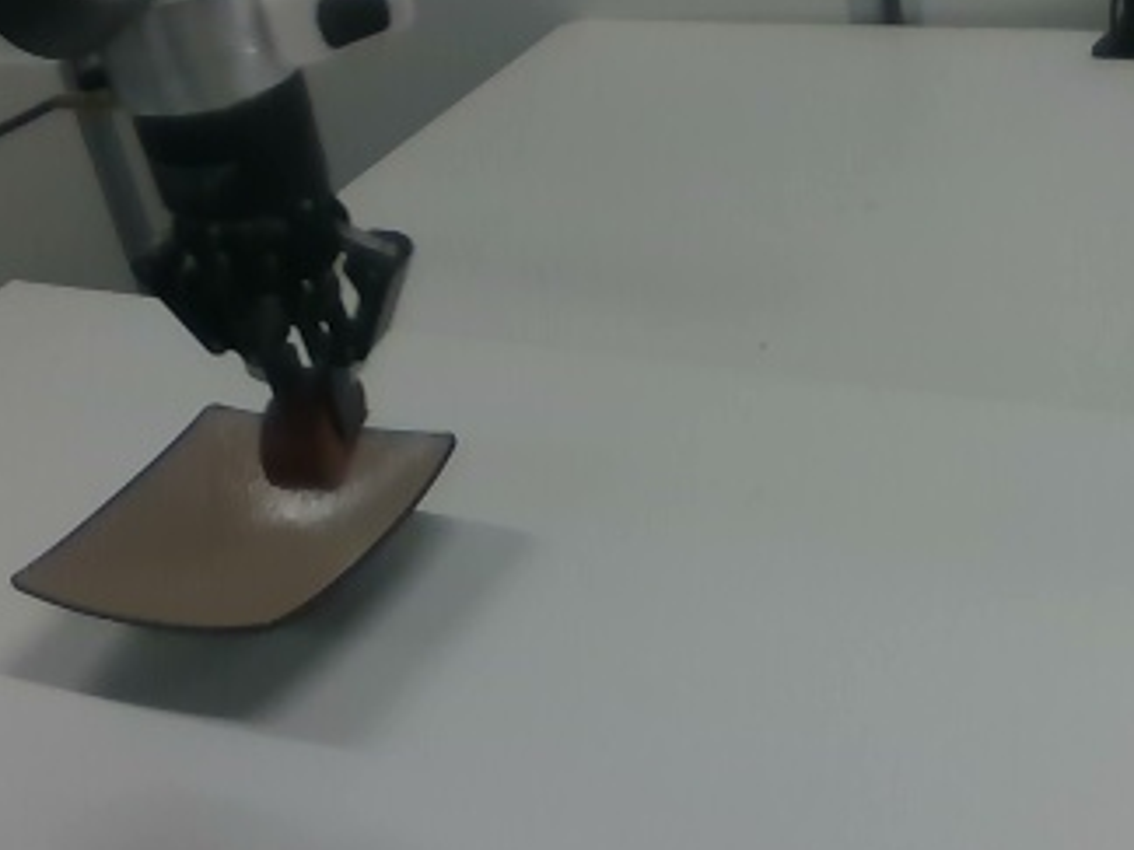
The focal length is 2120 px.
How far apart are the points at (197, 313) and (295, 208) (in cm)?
8.6
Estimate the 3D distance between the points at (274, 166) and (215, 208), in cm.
3.1
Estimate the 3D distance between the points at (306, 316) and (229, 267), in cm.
4.0
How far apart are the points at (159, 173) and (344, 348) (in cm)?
11.5
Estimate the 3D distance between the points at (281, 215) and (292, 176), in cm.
2.5
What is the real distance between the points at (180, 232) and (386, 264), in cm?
9.9
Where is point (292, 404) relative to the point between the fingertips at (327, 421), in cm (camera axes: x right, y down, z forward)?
-1.5, -0.8, -0.9
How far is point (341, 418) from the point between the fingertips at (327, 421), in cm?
2.1
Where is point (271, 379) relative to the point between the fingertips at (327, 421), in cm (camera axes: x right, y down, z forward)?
-2.2, -1.9, -2.1
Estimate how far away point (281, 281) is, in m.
0.946
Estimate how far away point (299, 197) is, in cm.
91.9
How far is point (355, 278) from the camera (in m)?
0.940
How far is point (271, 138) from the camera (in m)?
0.899
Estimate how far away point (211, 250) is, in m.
0.947
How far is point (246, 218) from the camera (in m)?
0.911
